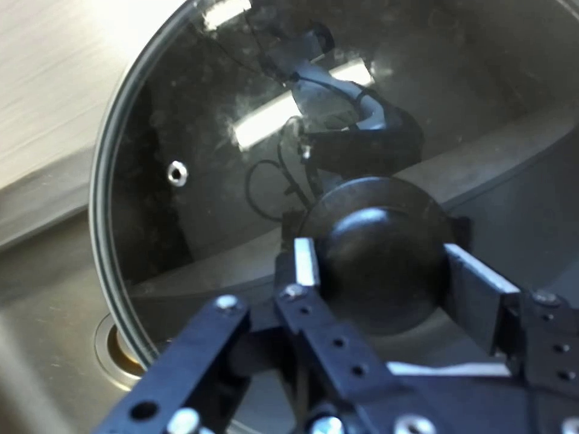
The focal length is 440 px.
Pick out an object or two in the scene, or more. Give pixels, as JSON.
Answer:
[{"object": "glass lid", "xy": [377, 144]}]

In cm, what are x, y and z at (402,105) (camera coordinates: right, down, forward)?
(4.9, -4.8, 19.0)

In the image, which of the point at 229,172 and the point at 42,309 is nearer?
the point at 229,172

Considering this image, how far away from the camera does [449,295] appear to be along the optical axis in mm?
157

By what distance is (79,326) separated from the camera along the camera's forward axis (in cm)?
53.5

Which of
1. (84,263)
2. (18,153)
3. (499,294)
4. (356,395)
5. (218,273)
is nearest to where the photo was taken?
(356,395)

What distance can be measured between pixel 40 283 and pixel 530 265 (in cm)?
51.9

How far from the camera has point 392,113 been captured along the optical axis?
191mm

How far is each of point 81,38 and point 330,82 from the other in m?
0.190

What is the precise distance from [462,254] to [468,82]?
3.10 inches

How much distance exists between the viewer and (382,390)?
81 millimetres

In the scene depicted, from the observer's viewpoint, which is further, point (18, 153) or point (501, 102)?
point (18, 153)

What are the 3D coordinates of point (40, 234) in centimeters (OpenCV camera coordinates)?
(-28.3, 2.0, 50.6)

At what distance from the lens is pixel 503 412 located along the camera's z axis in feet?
0.278

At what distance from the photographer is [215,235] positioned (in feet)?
0.691

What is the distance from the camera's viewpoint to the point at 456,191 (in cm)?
19.5

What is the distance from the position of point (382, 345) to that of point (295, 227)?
67mm

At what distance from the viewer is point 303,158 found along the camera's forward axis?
0.649 ft
